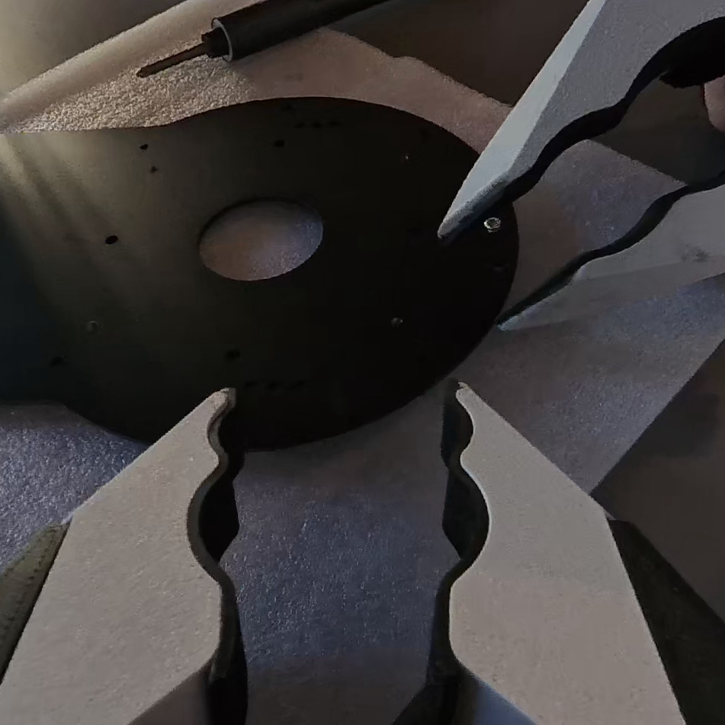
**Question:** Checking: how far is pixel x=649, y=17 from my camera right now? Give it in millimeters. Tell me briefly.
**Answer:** Estimated at 150 millimeters.

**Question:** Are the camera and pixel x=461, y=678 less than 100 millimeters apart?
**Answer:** Yes.

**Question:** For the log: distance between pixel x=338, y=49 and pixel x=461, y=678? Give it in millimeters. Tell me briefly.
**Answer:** 278 millimeters

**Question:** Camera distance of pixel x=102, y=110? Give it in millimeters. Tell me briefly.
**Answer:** Close to 265 millimeters.

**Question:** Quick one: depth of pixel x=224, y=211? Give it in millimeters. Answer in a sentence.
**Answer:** It's roughly 215 millimeters from the lens.

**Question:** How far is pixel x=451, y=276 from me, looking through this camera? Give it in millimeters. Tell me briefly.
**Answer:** Roughly 187 millimeters.

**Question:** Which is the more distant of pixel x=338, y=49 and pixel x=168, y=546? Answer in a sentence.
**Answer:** That's pixel x=338, y=49.

